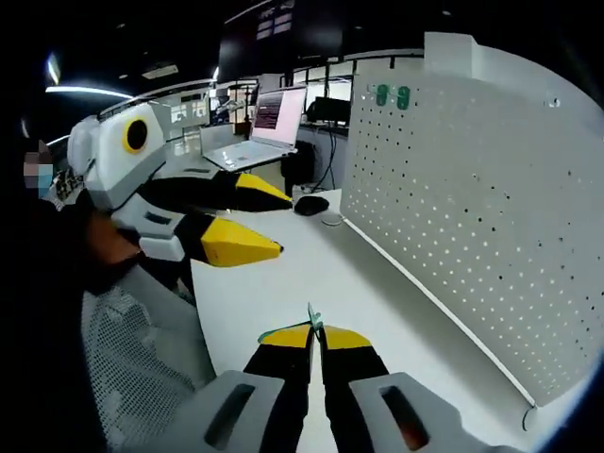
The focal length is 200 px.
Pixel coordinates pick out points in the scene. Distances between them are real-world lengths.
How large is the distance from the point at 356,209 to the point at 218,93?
19.971 ft

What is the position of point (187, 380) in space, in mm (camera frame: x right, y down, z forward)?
(-169, 201, 170)

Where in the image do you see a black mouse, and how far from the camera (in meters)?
(311, 203), 0.551 meters

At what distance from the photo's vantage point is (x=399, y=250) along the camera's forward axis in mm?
369

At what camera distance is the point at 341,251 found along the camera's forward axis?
0.417 meters

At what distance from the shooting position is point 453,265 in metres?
0.262

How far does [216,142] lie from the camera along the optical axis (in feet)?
11.325

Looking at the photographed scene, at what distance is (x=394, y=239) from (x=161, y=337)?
437 mm

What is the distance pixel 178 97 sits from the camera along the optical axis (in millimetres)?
3776

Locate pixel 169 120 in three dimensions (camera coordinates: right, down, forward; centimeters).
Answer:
(-413.1, -318.9, 394.0)

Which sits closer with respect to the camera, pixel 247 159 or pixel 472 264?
pixel 472 264

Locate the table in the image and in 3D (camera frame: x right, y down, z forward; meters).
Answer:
[282,283], at (-0.054, 0.092, 0.339)

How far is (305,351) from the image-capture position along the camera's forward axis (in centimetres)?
7.4

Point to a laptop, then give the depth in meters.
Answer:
(268, 118), 0.714 meters

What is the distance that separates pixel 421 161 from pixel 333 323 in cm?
28.9

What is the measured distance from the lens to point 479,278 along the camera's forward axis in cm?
21.9

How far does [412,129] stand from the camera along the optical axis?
0.266m

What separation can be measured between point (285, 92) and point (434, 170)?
0.633 metres

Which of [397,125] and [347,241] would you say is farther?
[347,241]

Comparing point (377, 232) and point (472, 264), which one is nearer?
point (472, 264)
